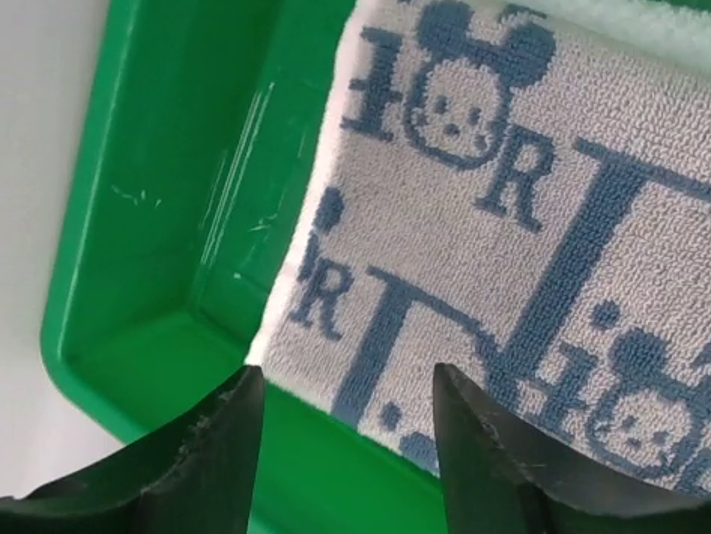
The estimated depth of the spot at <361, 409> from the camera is 19.0cm.
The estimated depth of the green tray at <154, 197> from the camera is 20.4cm.
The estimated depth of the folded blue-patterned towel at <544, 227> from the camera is 16.4cm.
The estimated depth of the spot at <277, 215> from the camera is 22.6cm.
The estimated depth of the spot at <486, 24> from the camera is 16.3cm.
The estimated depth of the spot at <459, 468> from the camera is 11.1cm.
